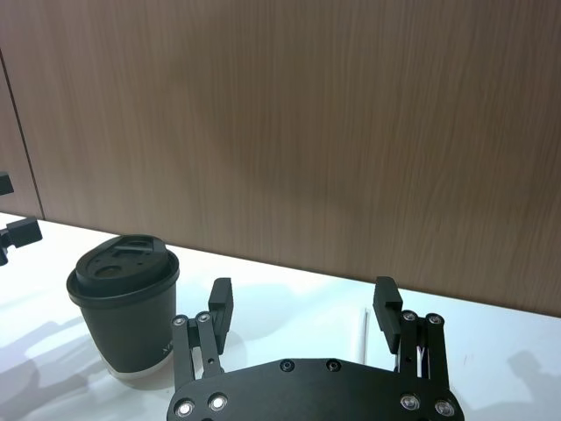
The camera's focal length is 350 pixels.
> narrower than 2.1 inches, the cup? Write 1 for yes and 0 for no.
0
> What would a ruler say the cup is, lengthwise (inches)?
About 4.7 inches
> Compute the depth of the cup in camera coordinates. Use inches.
About 10.1 inches
